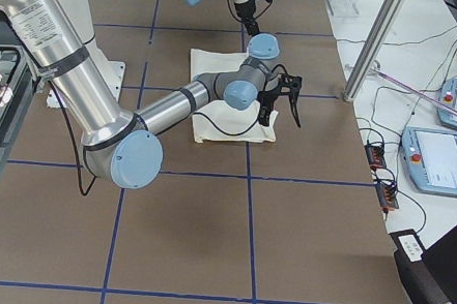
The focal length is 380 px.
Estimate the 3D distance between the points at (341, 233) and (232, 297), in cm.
38.4
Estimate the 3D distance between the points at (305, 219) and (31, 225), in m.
0.813
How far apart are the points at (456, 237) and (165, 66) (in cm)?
113.4
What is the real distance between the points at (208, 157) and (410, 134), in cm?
79.6
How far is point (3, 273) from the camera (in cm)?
104.4
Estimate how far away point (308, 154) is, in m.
1.291
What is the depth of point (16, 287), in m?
1.021
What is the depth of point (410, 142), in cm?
141.8
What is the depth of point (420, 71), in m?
1.697
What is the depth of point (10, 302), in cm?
100.2
